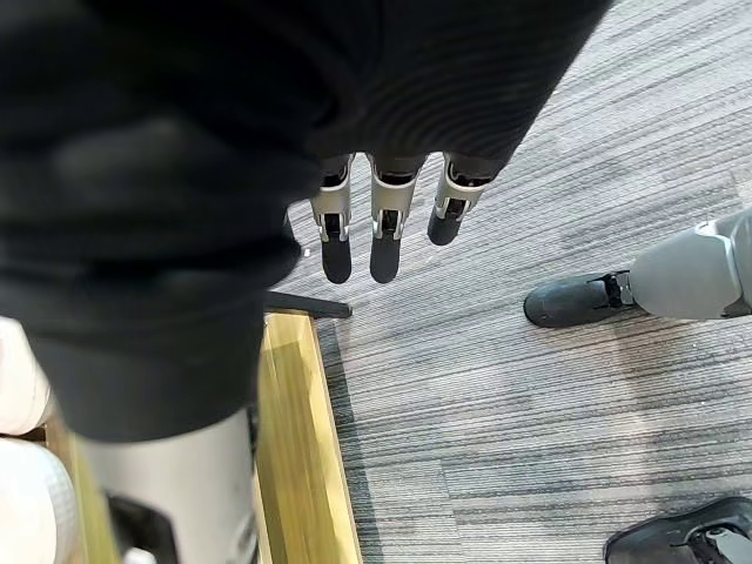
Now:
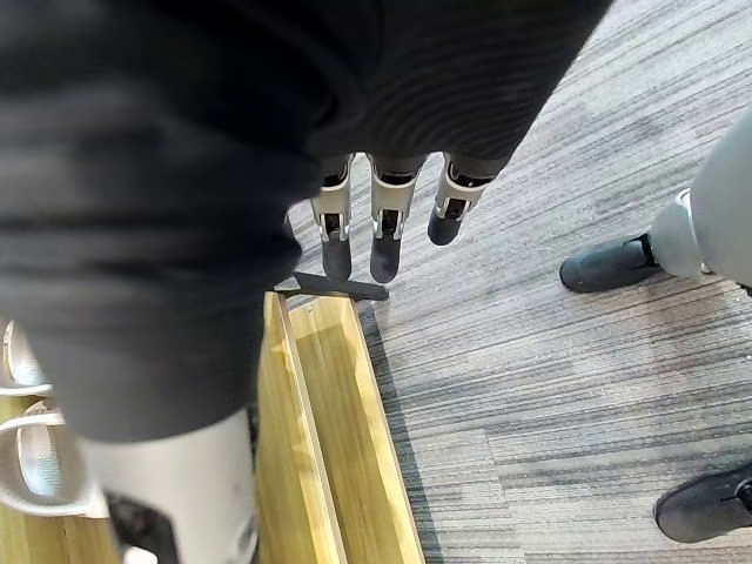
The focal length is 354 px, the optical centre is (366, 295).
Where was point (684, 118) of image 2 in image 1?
[651, 161]
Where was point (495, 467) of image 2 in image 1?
[450, 500]
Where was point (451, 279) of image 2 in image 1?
[417, 302]
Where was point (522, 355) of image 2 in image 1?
[482, 386]
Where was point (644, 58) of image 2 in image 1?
[617, 99]
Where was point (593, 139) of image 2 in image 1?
[563, 174]
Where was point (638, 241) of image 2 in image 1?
[601, 280]
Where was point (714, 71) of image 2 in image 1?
[684, 118]
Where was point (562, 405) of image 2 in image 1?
[519, 440]
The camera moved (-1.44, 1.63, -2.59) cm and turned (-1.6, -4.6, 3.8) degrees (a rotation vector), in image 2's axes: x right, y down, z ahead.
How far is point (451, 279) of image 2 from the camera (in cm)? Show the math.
Match in image 1: (417, 302)
Lens distortion: small
With the camera's turn undone = (417, 302) rotated by (1.6, 4.6, -3.8) degrees = (446, 288)
Parallax in y = 288 - 279 = 9 px, too small to triangulate
Estimated depth: about 61.3 cm
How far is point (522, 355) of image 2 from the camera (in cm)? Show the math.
Match in image 1: (482, 386)
Lens distortion: small
With the camera's turn undone = (482, 386) rotated by (1.6, 4.6, -3.8) degrees = (519, 369)
Parallax in y = 369 - 355 = 14 px
Pixels from centre = 369 - 295 = 74 px
Depth = (focal length * move down - pixels from centre * move ahead) / parallax = (354 * 1.63 - 74 * (-2.59)) / 14 = (577.02 - (-191.66)) / 14 = 768.68 / 14 = 54.9 cm
